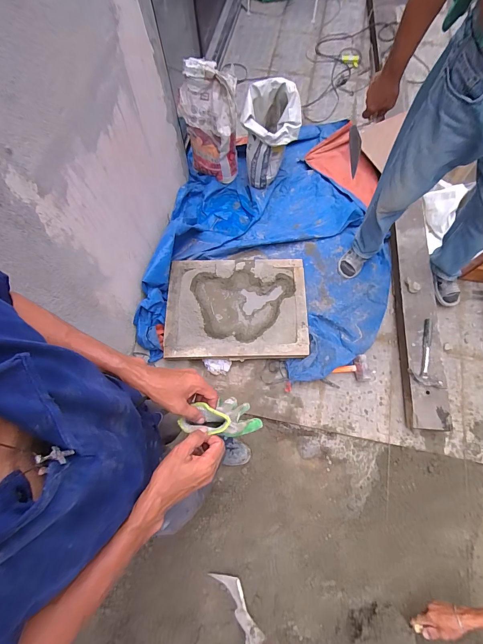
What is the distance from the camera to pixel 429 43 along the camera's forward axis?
1.933 metres

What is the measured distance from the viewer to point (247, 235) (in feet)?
5.170

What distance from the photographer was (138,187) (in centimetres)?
128.5

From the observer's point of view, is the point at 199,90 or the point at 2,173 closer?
the point at 2,173

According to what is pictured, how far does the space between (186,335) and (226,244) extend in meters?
0.536

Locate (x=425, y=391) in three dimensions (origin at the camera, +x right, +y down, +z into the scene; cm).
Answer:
(73.8, 28.0, 122.8)

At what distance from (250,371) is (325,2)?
2.439m

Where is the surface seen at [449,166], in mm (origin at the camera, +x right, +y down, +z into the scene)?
(652, -487, 957)

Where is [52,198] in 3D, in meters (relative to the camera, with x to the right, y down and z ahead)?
(-0.492, -0.322, 0.794)

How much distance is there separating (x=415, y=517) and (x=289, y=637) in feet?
2.026

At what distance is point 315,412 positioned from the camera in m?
1.323

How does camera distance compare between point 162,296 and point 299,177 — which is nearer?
point 162,296

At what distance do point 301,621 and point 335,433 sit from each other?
654 mm

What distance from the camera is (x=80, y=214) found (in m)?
0.915

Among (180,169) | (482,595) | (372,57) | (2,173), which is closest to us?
(2,173)

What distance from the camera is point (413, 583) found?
109.5 centimetres

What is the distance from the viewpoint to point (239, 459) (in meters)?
1.241

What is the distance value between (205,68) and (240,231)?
0.679 meters

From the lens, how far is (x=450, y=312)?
1424mm

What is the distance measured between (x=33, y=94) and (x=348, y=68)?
2023 millimetres

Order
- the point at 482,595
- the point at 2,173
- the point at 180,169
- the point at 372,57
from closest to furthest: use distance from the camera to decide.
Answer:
1. the point at 2,173
2. the point at 482,595
3. the point at 180,169
4. the point at 372,57

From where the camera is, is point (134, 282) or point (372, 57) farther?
point (372, 57)

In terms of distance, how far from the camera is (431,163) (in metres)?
0.944
